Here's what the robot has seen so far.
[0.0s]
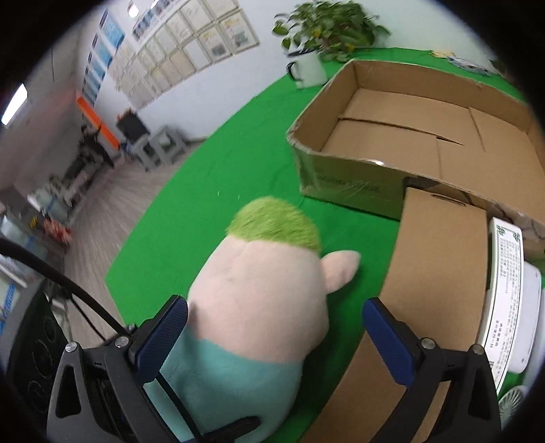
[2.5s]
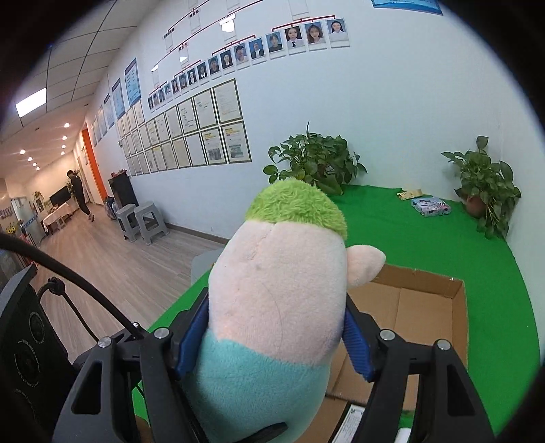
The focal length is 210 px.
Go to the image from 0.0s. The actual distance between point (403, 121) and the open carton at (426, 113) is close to seven centimetres.
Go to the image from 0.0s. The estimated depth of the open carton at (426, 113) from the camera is twenty-three centimetres.
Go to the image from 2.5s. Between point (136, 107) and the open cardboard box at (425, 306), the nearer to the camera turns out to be the open cardboard box at (425, 306).
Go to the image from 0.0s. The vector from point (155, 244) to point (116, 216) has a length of two hundred fifty-eight centimetres.
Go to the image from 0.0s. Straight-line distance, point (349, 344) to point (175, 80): two hundred twelve centimetres.
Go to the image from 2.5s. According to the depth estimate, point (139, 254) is two hundred four centimetres from the camera.
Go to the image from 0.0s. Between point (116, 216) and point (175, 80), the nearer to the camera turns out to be point (175, 80).
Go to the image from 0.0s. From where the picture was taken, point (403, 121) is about twenty-three centimetres away.
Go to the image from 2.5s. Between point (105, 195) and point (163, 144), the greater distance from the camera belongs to point (105, 195).
